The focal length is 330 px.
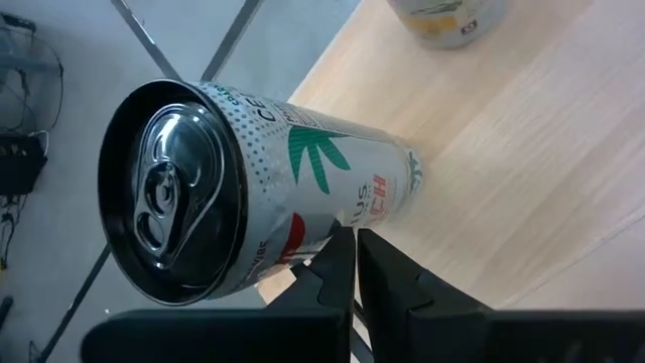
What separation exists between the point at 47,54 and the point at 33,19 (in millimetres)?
342

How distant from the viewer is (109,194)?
0.10 metres

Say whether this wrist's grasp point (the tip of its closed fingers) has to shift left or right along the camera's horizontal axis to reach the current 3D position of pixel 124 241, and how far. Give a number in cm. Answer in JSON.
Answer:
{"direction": "left", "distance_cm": 7.3}

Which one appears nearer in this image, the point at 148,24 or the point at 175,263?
the point at 175,263

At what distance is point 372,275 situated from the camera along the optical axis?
0.08 m

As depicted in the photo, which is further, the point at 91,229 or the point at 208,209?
the point at 91,229

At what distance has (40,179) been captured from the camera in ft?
8.55

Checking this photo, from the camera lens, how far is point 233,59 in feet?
5.08

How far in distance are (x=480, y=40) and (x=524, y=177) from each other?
0.08m

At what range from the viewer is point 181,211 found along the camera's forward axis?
0.09 metres

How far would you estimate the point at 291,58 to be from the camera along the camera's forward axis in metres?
1.39

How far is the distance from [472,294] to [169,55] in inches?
78.49

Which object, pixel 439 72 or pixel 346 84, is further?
pixel 346 84

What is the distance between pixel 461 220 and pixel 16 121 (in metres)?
3.62

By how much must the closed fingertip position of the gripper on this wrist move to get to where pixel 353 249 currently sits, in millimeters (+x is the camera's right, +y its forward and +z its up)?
(-3, -23, 2)

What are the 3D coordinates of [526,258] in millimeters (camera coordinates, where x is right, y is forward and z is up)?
(108, 173, -40)

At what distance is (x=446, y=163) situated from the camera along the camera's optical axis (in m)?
0.19

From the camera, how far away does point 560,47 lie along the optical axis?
162 millimetres

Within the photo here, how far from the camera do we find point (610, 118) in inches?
6.07

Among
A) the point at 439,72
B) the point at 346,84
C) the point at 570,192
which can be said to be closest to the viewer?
the point at 570,192

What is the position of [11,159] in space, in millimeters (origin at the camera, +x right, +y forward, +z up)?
(-2306, 2377, 182)

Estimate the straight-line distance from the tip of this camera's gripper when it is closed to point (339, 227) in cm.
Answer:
1.3

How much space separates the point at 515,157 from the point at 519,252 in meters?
0.05

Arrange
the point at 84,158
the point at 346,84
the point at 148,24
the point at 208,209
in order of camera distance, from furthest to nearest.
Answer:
the point at 84,158 > the point at 148,24 > the point at 346,84 > the point at 208,209

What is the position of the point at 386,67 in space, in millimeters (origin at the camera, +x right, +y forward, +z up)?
(38, 205, 74)

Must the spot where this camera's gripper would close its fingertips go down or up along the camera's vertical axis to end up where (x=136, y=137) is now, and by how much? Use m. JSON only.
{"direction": "up", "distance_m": 0.033}

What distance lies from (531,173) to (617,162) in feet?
0.12
